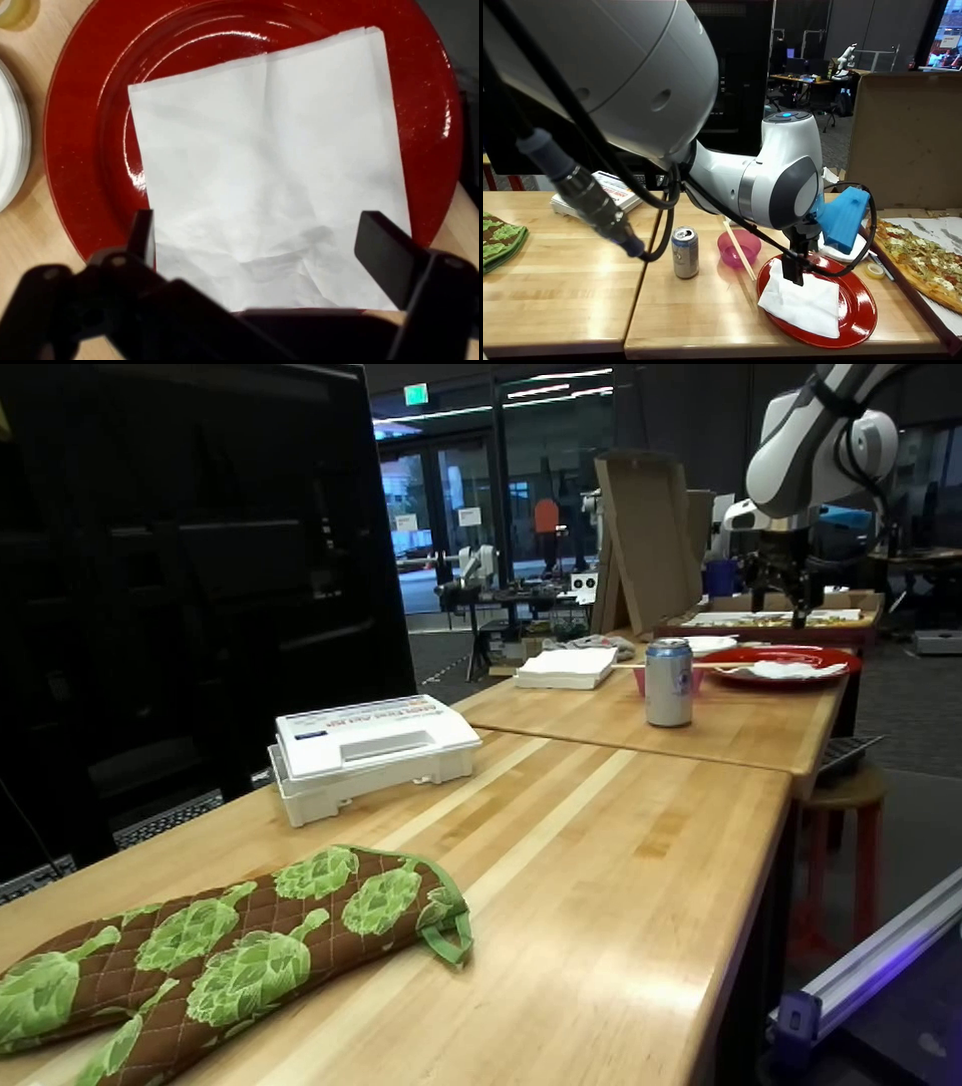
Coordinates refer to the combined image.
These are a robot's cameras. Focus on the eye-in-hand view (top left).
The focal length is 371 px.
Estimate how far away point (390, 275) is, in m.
0.14
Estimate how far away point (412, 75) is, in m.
0.21
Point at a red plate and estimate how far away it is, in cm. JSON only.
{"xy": [73, 132], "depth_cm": 26.3}
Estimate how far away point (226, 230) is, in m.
0.26
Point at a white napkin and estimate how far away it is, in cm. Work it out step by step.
Position in the image: (268, 151)
Endpoints: (149, 203), (402, 165)
Apparent size = sqrt((402 - 149)^2 + (203 - 165)^2) = 256 px
Real size ≈ 16.4 cm
Distance = focal length * real size / apparent size = 371 * 16.4 / 256 = 23.8 cm
